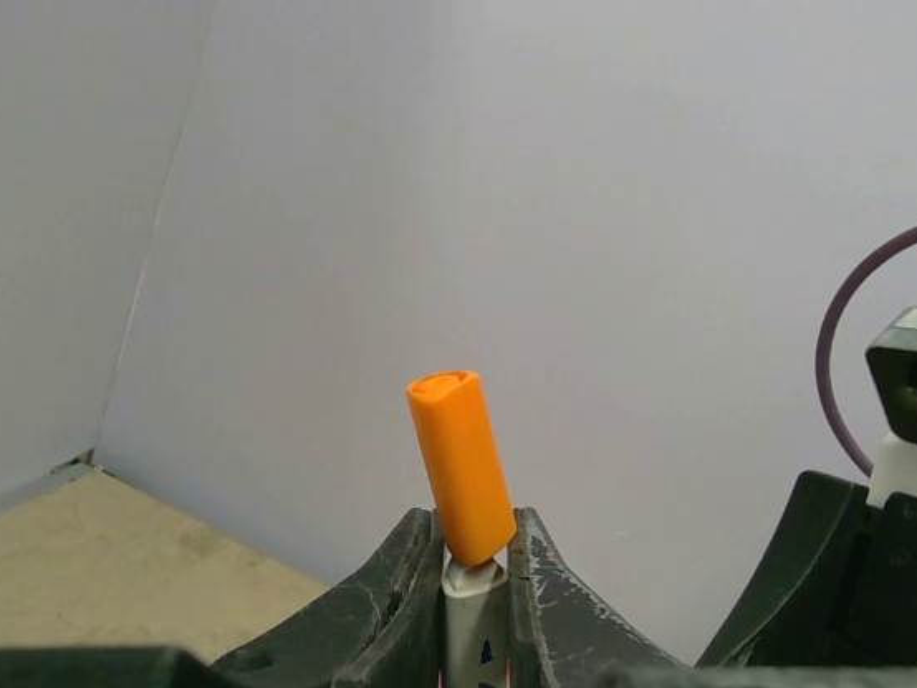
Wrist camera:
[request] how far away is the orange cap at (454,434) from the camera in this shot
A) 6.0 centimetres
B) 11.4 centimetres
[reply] B
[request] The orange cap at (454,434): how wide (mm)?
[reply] 12 millimetres
